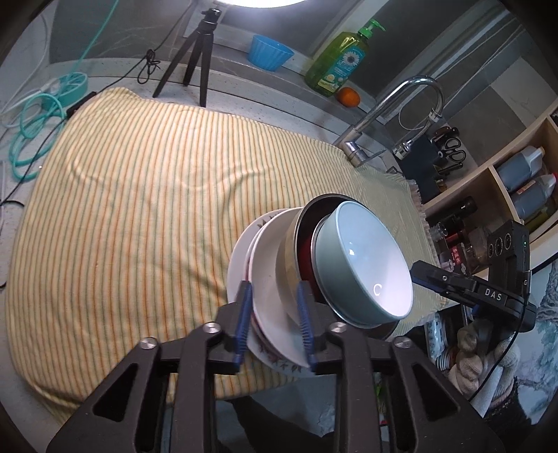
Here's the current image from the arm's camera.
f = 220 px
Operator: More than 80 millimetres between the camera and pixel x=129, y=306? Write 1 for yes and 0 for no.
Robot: 1
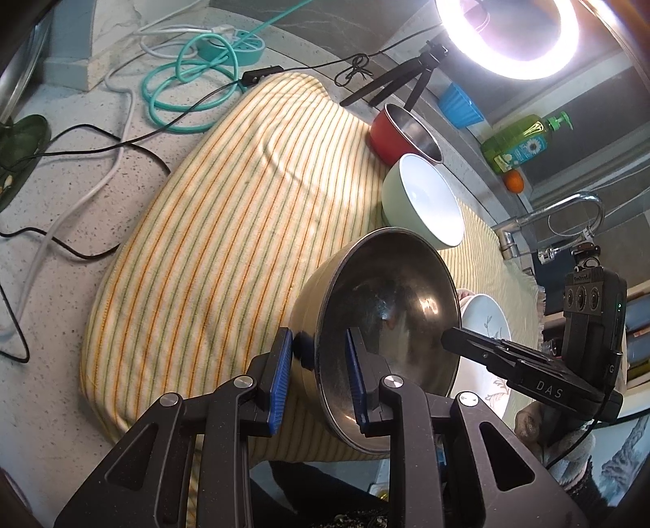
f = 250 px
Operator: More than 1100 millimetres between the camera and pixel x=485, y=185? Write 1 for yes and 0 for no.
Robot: 0
